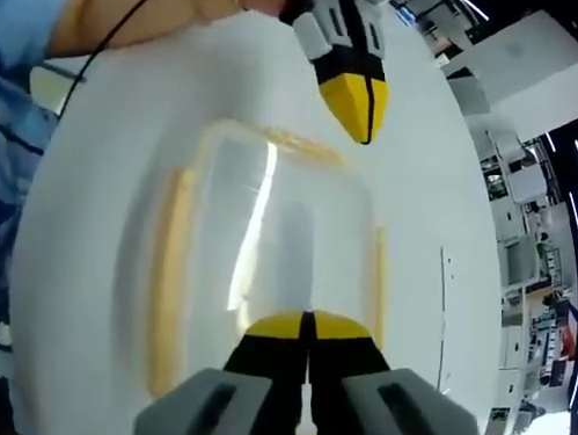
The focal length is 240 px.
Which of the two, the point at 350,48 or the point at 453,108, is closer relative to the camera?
the point at 350,48

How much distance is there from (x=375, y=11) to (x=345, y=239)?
0.766 feet

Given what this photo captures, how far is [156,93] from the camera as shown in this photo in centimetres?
18.7

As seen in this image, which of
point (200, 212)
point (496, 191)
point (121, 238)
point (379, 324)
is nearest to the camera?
point (121, 238)

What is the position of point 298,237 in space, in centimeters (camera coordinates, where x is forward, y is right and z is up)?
(23.3, 0.9, -1.9)

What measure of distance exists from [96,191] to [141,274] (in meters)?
0.073

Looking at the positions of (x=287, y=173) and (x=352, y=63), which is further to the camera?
(x=287, y=173)

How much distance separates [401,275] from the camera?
30.4 cm

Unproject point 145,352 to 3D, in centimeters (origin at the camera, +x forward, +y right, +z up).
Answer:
(13.7, -10.8, -10.0)

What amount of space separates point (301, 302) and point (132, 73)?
0.921 feet

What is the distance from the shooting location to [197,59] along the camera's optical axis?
219mm

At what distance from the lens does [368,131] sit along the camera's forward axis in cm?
15.4

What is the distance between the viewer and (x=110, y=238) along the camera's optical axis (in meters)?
0.146

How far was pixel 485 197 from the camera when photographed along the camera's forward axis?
0.736m

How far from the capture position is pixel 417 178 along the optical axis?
15.72 inches

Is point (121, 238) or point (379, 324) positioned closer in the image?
point (121, 238)

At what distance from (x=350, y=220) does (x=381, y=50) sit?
0.609ft

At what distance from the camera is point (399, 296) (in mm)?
291

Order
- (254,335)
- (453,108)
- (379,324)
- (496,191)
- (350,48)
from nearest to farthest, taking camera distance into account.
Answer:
1. (254,335)
2. (350,48)
3. (379,324)
4. (453,108)
5. (496,191)

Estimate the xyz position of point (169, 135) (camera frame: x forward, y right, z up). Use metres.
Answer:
(0.188, -0.106, 0.071)

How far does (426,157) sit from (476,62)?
118.02 inches

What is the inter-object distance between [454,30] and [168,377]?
441.3 centimetres

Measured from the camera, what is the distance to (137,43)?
181mm
